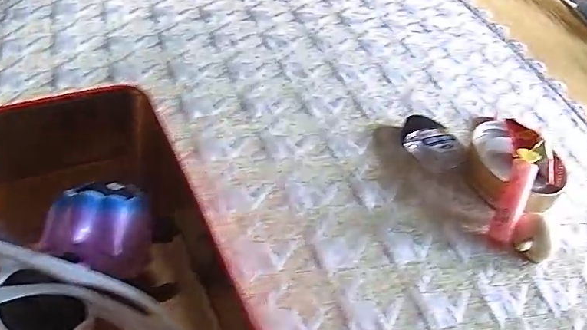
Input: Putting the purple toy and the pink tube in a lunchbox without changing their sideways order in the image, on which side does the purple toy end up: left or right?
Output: left
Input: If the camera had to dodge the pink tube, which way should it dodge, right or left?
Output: left
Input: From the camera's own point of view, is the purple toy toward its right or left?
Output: left
